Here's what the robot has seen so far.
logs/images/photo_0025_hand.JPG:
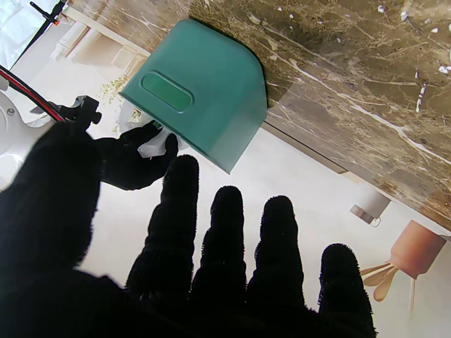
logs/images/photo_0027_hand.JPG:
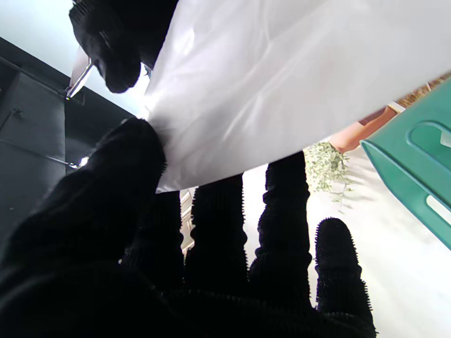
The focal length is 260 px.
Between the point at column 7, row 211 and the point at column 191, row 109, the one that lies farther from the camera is the point at column 7, row 211.
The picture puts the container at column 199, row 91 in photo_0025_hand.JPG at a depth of 32.0 centimetres.
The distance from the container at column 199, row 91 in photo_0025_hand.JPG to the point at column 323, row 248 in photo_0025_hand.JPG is 45.2 centimetres.
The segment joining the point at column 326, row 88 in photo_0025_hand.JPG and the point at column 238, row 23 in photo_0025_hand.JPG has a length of 12.6 centimetres.
